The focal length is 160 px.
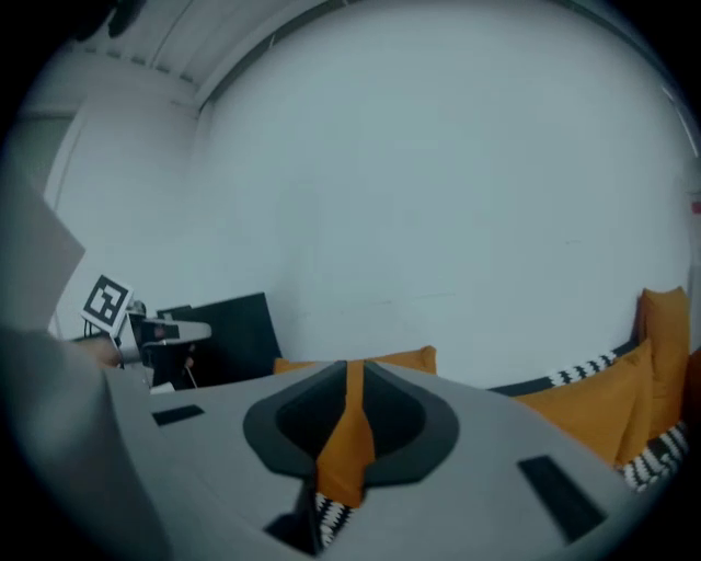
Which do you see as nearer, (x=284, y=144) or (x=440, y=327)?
(x=440, y=327)

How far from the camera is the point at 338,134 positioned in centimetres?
41.4

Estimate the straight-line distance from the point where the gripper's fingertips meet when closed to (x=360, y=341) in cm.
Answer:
39.6

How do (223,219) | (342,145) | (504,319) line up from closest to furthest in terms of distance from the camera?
(504,319), (342,145), (223,219)

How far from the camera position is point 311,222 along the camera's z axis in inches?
19.39

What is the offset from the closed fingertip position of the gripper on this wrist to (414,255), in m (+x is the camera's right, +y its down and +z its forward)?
(0.161, -0.112, 0.285)

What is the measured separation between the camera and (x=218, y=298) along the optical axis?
770mm

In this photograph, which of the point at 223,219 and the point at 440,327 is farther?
the point at 223,219

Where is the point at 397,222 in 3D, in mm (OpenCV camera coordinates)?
(113, -143, 396)

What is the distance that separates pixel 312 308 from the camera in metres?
0.536

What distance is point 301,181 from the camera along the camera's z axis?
0.487m

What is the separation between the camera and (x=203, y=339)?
380 millimetres

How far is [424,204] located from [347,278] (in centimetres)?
28.2

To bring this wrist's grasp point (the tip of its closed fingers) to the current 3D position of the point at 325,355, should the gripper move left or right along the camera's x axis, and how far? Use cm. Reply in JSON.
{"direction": "left", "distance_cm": 8.3}

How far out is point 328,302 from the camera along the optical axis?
508 millimetres

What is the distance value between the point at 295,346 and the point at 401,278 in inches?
18.53

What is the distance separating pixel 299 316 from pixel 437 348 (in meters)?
0.450

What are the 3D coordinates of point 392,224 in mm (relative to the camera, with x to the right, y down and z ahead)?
(103, -141, 401)

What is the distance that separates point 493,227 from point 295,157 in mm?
636

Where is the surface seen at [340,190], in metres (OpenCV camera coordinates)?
(-0.034, -0.258, 0.442)

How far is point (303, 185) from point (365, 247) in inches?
11.62

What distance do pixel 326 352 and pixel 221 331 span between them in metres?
0.358

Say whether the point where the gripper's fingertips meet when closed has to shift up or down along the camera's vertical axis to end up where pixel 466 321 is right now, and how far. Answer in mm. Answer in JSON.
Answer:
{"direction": "down", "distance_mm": 51}

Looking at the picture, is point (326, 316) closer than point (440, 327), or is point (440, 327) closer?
point (440, 327)

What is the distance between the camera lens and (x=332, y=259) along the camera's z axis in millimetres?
481

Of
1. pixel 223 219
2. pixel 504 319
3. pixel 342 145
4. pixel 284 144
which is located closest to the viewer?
pixel 504 319

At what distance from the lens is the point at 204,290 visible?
2.773ft
